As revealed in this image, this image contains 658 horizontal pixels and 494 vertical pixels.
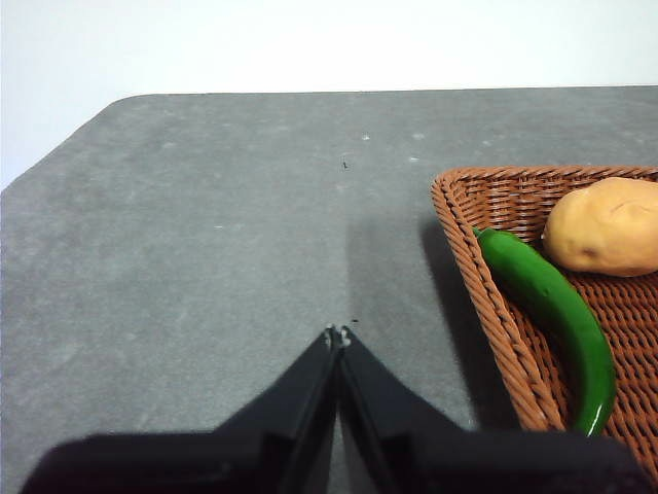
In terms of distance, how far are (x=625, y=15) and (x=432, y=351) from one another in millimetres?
640

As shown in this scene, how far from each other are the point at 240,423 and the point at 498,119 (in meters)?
0.602

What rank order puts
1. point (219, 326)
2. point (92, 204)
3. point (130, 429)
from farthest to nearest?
point (92, 204) > point (219, 326) > point (130, 429)

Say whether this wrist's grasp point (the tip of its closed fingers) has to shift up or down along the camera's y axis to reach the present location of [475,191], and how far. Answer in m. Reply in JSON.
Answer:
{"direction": "up", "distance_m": 0.068}

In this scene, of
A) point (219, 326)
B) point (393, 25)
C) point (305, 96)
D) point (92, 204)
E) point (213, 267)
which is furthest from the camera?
point (305, 96)

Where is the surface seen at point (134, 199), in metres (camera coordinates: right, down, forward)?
(-0.190, -0.045, 0.439)

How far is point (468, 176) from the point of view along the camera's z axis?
0.343m

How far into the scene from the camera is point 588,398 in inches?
8.73

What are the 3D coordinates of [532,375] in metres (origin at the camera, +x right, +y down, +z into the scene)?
(0.081, 0.053, 0.195)

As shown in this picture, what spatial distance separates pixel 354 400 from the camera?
0.310 ft

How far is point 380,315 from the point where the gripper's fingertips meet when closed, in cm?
17.8

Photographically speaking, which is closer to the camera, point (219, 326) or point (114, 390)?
point (114, 390)

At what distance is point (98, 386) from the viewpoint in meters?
0.262

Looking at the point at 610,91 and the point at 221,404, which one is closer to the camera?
the point at 221,404

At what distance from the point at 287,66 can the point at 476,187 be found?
17.36 inches

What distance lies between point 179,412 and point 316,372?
0.178m

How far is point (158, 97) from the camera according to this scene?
71.0 cm

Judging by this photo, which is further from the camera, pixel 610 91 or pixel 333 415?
pixel 610 91

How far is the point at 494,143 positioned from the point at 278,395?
1.665 feet

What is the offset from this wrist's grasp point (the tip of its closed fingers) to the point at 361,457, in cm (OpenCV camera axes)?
(0.5, 1.4, -4.2)

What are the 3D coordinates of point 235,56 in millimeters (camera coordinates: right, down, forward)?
(-145, -276, 675)

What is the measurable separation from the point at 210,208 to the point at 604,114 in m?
0.520

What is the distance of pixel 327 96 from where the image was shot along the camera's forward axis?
0.701 meters

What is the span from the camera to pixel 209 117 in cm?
63.3

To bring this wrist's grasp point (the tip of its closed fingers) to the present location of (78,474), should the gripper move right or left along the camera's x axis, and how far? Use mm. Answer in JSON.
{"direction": "left", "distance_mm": 28}

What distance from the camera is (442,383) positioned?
0.262 m

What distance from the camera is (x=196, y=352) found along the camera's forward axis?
0.282 meters
